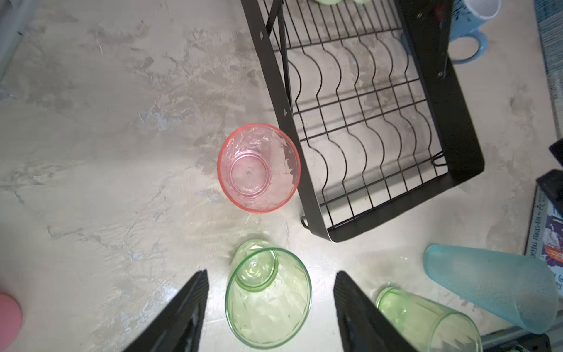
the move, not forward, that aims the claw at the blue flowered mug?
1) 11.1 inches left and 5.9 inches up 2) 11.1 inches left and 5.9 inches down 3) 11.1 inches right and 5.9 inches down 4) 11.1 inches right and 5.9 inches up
4) 11.1 inches right and 5.9 inches up

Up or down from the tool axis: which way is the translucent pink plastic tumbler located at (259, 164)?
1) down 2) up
1) down

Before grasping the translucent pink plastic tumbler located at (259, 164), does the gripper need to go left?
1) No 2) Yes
2) Yes

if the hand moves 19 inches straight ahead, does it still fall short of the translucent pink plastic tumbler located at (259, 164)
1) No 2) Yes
1) No

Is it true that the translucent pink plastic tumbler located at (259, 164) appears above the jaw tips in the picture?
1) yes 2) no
1) yes

